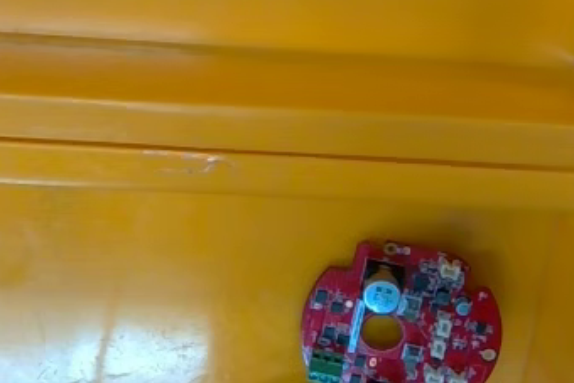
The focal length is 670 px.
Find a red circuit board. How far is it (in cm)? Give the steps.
Pixel: (438, 312)
Edges: (308, 298), (493, 362)
Span in pixels = sqrt((493 - 308)**2 + (362 - 298)**2) = 196 px
Real span ~ 9.0 cm
Depth = focal length * real span / span in pixels = 670 * 9.0 / 196 = 30.8 cm
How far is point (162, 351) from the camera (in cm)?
30.9
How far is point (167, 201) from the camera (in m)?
0.29
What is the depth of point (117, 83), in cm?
22.5
